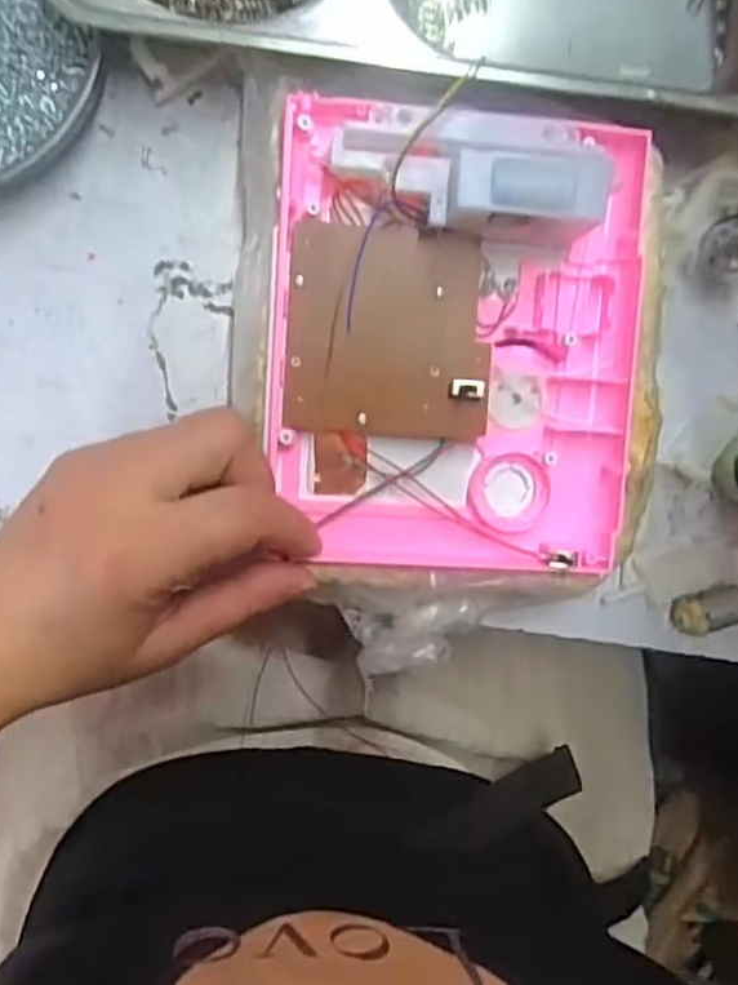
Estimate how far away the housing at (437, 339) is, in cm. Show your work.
Opposite edges: (468, 108), (468, 583)
Physical span ≈ 16.8 cm
Span in the image = 583 − 108 = 475 px
Focal length ≈ 800 px
Depth = focal length × physical span ÷ span in the image = 800 × 16.8 ÷ 475 = 28.3 cm
